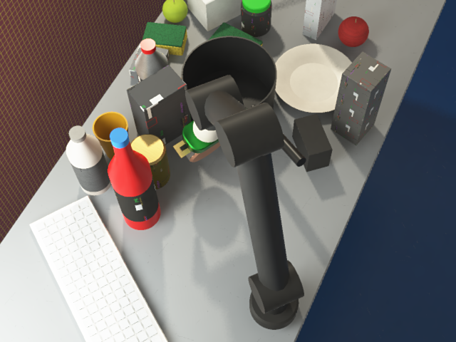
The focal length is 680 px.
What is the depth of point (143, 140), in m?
1.36
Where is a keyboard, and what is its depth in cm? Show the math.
Position in the image: (95, 276)
Endpoints: (66, 300), (127, 267)
Apparent size = √((127 - 66)² + (300 - 267)²) = 69 px
Actual size ≈ 12.9 cm
Depth = focal length · actual size / apparent size = 680 · 12.9 / 69 = 127.1 cm
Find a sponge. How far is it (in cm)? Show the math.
Position in the image: (167, 36)
Endpoints: (143, 36), (185, 41)
Apparent size = √((185 - 143)² + (41 - 36)²) = 42 px
Actual size ≈ 9.9 cm
Depth = focal length · actual size / apparent size = 680 · 9.9 / 42 = 160.3 cm
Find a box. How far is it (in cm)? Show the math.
Position in the image: (312, 142)
Endpoints: (302, 118), (322, 167)
Apparent size = √((322 - 302)² + (167 - 118)²) = 53 px
Actual size ≈ 11.2 cm
Depth = focal length · actual size / apparent size = 680 · 11.2 / 53 = 143.7 cm
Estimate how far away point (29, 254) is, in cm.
136.1
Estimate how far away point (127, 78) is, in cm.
156.7
